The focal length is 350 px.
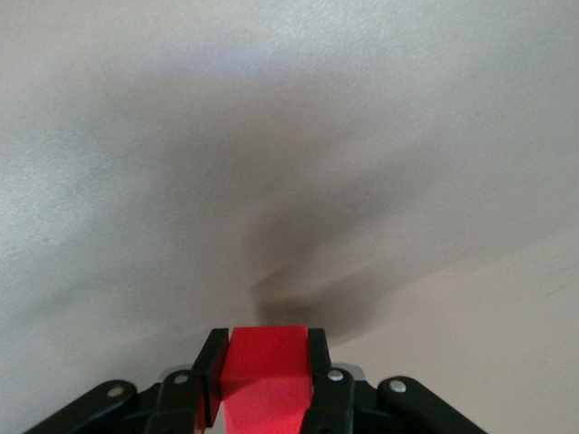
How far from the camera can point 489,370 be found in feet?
0.670

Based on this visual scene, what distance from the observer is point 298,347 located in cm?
14.9

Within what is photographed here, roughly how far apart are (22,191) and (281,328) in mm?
128

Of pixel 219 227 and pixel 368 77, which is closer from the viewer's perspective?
pixel 368 77

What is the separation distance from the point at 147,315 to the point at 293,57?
0.460 feet

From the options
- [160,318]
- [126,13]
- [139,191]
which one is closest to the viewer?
[126,13]

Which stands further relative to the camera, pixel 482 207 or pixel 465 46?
pixel 482 207

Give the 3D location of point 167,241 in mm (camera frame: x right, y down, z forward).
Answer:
(-57, 11, 164)

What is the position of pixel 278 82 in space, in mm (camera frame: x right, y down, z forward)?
(-4, -54, 141)

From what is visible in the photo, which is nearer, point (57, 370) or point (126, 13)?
point (126, 13)

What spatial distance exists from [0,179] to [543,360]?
29.4cm

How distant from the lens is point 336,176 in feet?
0.513

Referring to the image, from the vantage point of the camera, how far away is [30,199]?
153mm

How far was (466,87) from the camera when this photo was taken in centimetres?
14.5

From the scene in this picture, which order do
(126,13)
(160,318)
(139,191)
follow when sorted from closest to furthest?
(126,13)
(139,191)
(160,318)

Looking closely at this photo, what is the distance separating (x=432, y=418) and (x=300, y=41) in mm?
133

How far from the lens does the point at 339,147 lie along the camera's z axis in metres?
0.151

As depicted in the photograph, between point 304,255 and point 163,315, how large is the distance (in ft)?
0.259

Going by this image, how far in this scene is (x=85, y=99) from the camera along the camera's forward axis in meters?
0.139

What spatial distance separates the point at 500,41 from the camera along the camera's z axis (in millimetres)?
139

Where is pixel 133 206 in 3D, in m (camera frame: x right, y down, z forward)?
(-0.069, -0.005, 0.157)

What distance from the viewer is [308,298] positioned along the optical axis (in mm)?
179

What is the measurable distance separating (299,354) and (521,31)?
157mm
